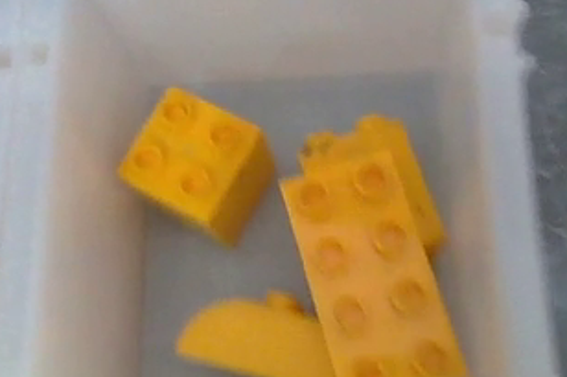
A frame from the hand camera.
Can I get the width of the yellow lego located at [203, 162]? In cm, please. Leave out the unit.
4.3
What is the distance between the camera and the translucent white plastic bin located at [308, 21]? In cm, please. Leave out the unit.
21.3
The yellow-orange lego located at [391, 339] — depth? In cm, please. Leave out the unit.
18.1
How much distance separates the camera from the yellow lego located at [203, 162]? In cm, please. Leave out the unit.
20.4
